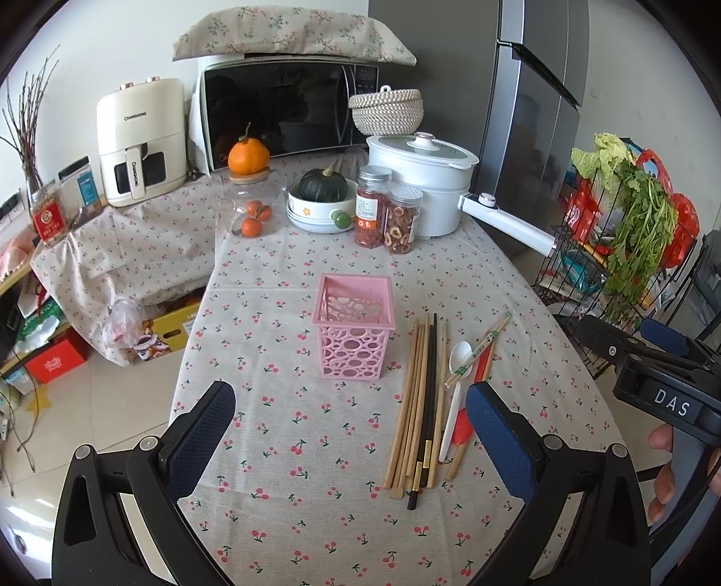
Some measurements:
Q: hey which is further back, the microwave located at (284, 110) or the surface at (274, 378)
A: The microwave located at (284, 110).
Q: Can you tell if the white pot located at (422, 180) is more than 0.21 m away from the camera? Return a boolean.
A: True
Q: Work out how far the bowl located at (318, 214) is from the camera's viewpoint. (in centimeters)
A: Around 49.8 cm.
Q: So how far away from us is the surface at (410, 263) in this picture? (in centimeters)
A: Around 49.1 cm.
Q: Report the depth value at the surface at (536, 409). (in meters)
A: Around 0.281 m.
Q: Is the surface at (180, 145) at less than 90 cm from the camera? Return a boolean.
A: True
